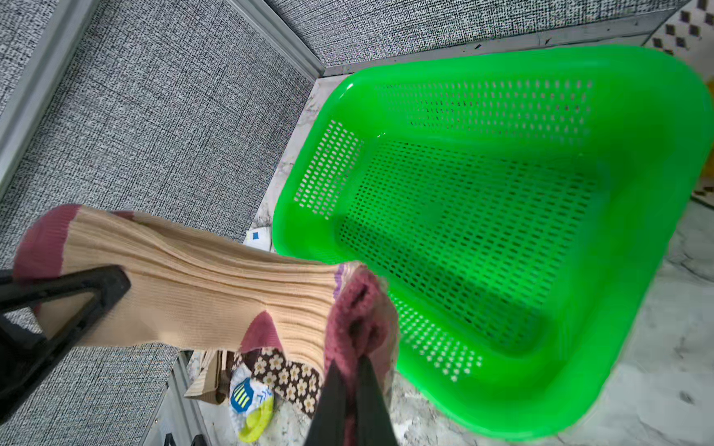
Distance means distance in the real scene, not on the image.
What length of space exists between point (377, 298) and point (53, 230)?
0.180m

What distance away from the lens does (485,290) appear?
284 mm

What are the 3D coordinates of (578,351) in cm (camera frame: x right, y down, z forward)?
(13.0, 7.0, 16.6)

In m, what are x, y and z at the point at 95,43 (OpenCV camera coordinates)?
(-0.443, -0.284, 0.450)

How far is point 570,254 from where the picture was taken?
251 mm

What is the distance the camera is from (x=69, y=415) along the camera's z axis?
562 mm

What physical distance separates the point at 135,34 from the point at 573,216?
0.708 meters

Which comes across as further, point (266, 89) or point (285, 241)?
point (266, 89)

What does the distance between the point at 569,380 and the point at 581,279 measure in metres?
0.104

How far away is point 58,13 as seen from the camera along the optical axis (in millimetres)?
398

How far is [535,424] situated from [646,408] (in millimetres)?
110

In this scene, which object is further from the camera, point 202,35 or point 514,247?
point 202,35

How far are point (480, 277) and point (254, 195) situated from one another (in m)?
0.581

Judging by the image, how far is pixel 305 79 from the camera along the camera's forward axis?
711 millimetres

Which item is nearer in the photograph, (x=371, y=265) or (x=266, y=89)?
(x=371, y=265)

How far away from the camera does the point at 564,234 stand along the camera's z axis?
0.258 m

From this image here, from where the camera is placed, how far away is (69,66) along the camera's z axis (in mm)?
438

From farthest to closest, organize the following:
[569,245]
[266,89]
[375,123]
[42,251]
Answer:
[266,89] > [375,123] > [569,245] > [42,251]

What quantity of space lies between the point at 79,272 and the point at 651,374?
1.228 ft

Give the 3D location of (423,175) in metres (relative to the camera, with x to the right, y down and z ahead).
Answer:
(0.089, -0.060, 0.372)

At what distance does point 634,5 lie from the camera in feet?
0.902

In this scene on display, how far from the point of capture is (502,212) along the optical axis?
0.974ft

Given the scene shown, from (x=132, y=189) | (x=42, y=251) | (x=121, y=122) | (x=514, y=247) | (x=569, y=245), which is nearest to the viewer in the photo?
(x=42, y=251)
